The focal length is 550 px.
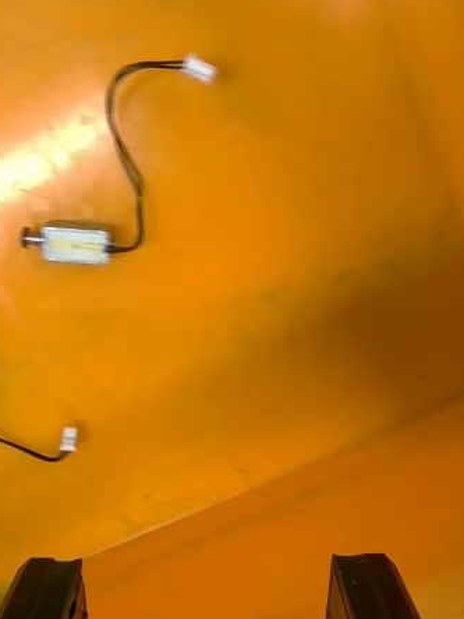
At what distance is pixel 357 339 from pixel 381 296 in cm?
1.7

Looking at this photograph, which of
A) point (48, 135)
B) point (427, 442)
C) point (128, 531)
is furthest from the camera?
point (128, 531)

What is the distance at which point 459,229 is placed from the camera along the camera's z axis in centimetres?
18.5

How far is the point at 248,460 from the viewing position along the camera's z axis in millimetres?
211

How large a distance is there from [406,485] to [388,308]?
6.0 centimetres

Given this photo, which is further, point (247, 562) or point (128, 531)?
point (128, 531)

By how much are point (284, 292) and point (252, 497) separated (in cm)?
8.3

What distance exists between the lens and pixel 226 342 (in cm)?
19.5

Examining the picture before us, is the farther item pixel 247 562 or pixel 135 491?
pixel 135 491

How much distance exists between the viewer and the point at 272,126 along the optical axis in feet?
0.568

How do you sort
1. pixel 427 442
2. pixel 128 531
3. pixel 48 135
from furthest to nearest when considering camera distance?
1. pixel 128 531
2. pixel 427 442
3. pixel 48 135

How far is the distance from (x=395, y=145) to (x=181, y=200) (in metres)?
0.070

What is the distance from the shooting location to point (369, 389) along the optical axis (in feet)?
0.666

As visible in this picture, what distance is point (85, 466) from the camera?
21.0 cm

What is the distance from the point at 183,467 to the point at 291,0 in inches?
6.46

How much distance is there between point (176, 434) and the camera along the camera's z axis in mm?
206

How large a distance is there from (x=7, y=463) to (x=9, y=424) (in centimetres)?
1.7

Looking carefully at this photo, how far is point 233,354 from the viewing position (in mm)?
197

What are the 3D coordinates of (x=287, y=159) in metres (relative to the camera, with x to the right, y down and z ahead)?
(0.018, -0.048, 0.177)

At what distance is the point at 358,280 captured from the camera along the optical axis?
0.623 feet

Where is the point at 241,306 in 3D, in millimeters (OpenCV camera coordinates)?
(3, -1, 191)

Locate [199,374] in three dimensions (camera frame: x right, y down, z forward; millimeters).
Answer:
(-12, 24, 199)

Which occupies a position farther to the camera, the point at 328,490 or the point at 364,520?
the point at 328,490
